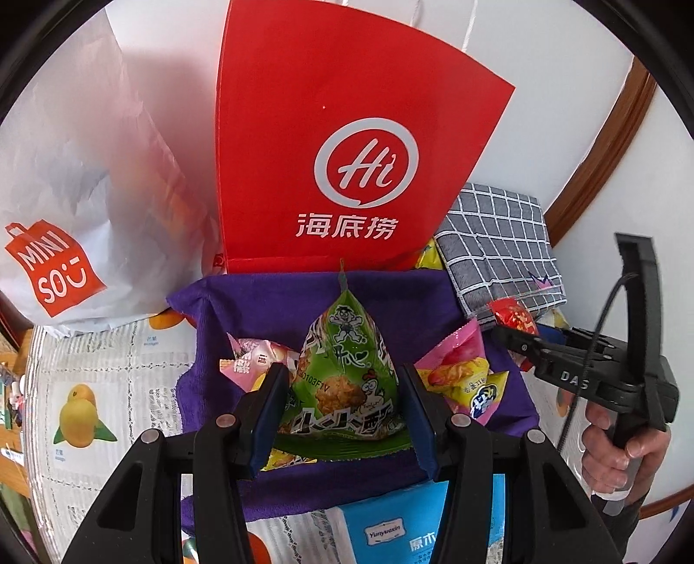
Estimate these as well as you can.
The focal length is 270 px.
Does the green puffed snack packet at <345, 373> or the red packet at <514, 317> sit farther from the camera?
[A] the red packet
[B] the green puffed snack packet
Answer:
A
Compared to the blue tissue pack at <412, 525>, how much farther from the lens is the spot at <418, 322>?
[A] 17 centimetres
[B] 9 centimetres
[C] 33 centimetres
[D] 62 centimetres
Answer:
A
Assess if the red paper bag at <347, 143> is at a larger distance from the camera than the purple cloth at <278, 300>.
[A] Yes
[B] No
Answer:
B
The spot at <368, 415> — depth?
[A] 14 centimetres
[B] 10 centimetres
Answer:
B
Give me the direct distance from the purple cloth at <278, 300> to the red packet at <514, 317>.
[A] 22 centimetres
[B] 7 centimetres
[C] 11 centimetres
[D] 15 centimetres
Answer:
A
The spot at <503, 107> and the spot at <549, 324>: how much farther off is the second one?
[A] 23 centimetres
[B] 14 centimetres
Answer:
A
